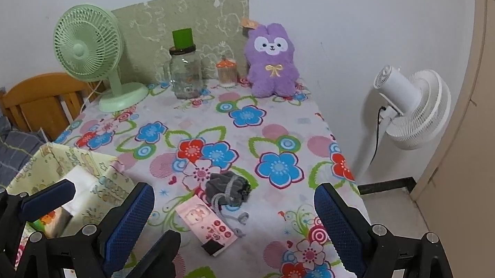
- If the camera image is displayed rotated a half-turn, which side, left or right, would the purple plush bunny be on relative to the white floor fan?
a) left b) right
- b
- If this photo were placed immediately to the right of another photo, would the white floor fan be closer to the join than to this photo's outer edge?
a) yes b) no
- b
